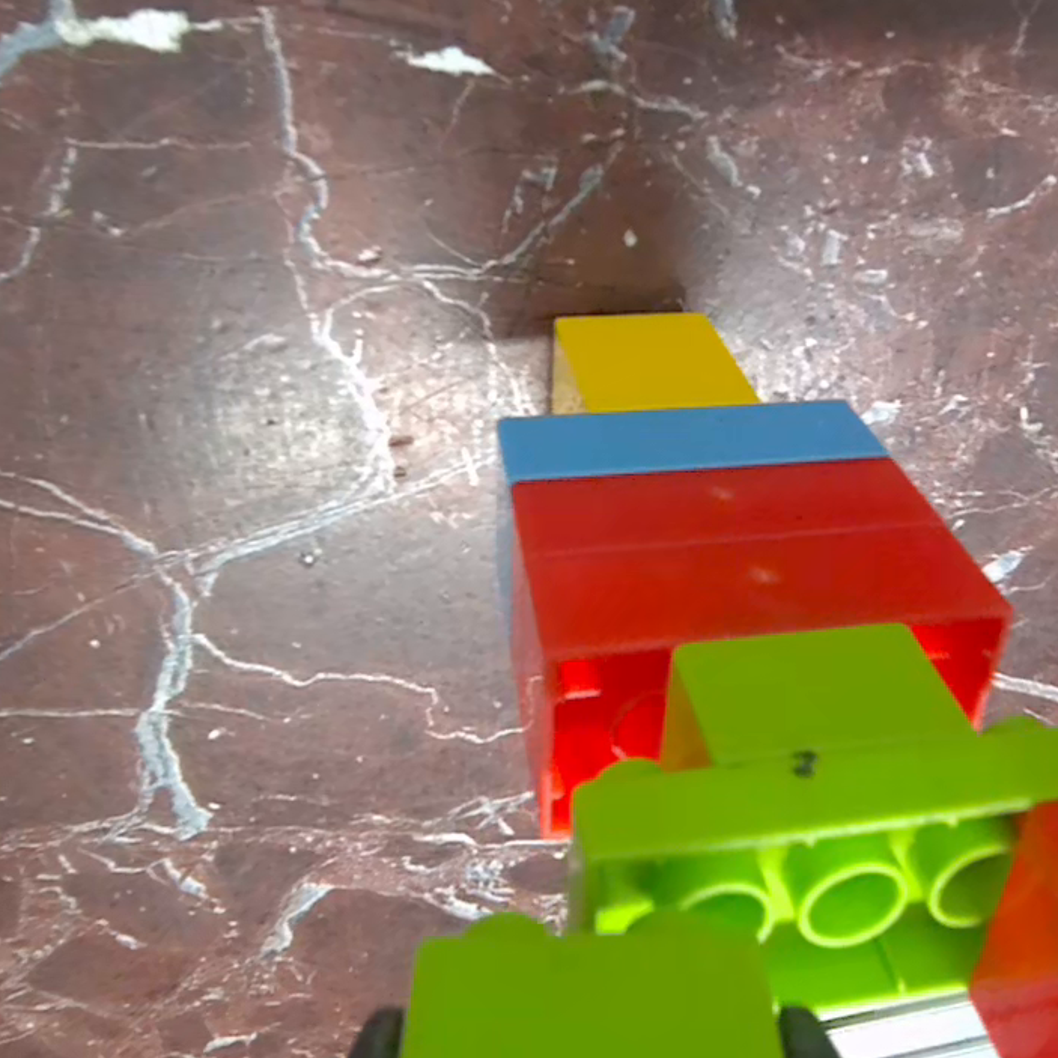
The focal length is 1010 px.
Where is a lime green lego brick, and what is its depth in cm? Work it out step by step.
Pixel: (826, 688)
Endpoints: (669, 708), (940, 678)
Size in pixels = sqrt((940 - 669)^2 + (708 - 678)^2) = 273 px
True size: about 3.3 cm
Distance from the camera = focal length * true size / size in pixels = 1010 * 3.3 / 273 = 12.2 cm
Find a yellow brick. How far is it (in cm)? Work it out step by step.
Pixel: (626, 361)
Endpoints: (554, 366), (732, 359)
Size in pixels = sqrt((732 - 554)^2 + (366 - 359)^2) = 178 px
True size: about 3.4 cm
Distance from the camera = focal length * true size / size in pixels = 1010 * 3.4 / 178 = 19.3 cm
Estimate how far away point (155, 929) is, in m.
0.276
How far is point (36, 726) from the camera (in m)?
0.236
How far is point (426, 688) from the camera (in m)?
0.254
